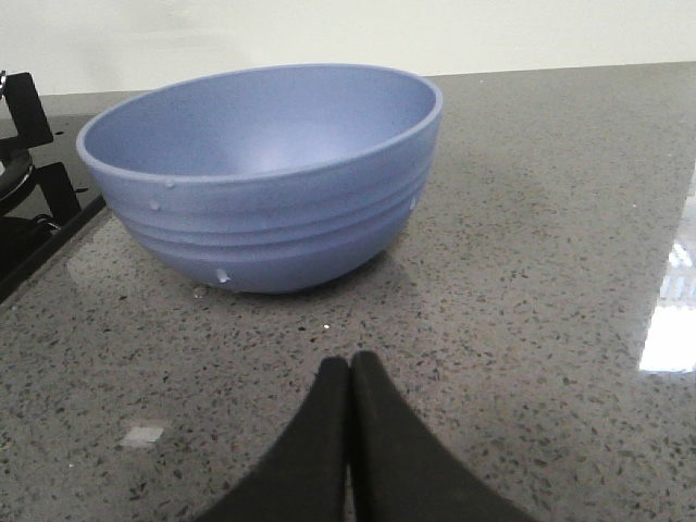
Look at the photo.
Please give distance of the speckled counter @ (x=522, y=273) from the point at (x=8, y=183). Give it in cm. The distance is about 31.4 centimeters.
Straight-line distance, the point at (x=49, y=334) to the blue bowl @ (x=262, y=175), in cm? Around 12.8 centimeters, point to point.
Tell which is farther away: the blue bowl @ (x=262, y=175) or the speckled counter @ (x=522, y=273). The speckled counter is the more distant one.
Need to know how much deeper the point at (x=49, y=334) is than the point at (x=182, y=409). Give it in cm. About 4.1 centimeters further away.
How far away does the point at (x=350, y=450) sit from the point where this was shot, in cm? It's about 9.1 centimeters away.
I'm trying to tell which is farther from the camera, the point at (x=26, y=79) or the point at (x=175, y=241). The point at (x=26, y=79) is further.
